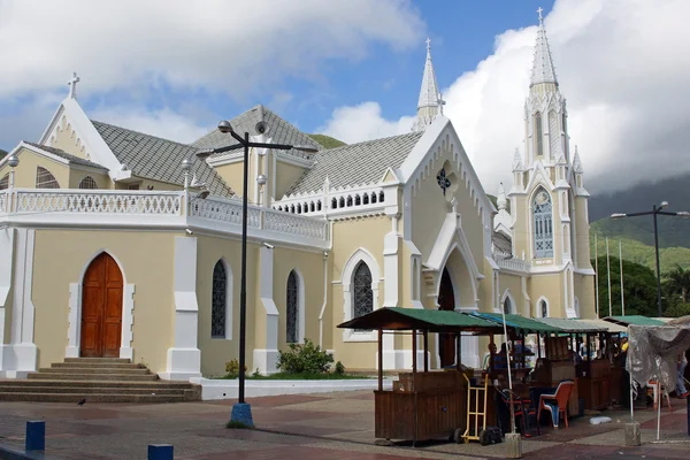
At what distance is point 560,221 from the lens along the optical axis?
5231cm

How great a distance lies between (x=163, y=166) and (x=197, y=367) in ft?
33.7

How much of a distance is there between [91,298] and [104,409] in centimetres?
507

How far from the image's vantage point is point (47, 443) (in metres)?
13.0

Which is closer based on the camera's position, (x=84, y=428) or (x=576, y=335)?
(x=84, y=428)

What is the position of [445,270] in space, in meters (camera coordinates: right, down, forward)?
(4.22, 1.71, 32.28)

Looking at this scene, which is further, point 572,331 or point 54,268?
point 54,268

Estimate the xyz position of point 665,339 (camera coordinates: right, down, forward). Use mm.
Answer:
(5835, 2001, 14016)

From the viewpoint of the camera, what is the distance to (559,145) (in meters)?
54.9

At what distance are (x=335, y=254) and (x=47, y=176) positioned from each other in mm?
10892

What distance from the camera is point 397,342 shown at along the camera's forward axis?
2777 centimetres

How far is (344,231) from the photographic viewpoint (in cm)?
2973

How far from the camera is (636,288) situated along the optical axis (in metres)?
79.3

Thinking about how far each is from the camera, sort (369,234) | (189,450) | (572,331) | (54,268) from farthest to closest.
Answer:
1. (369,234)
2. (54,268)
3. (572,331)
4. (189,450)

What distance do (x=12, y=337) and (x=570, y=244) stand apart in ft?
129

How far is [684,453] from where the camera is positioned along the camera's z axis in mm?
12172

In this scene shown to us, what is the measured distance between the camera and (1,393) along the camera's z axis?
821 inches

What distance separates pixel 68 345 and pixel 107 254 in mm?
2903

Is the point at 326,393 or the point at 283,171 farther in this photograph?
the point at 283,171

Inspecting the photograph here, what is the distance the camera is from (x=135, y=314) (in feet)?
75.6

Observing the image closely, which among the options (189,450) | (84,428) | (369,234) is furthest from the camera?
(369,234)

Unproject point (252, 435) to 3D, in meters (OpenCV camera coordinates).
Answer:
(-1.77, 3.93, 14.71)

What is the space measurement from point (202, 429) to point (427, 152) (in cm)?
1725
